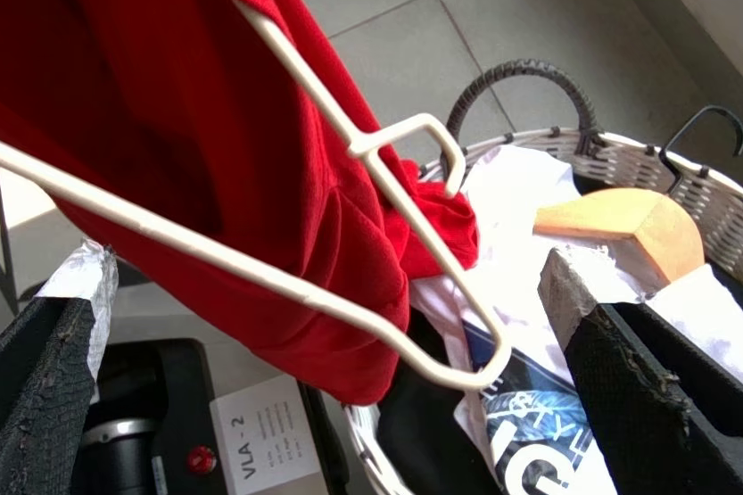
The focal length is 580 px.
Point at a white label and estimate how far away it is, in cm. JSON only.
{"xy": [268, 456], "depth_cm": 57.1}
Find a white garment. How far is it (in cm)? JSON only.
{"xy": [522, 420], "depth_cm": 41.7}
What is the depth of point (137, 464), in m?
0.67
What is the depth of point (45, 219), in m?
1.15
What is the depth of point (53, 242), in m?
1.13
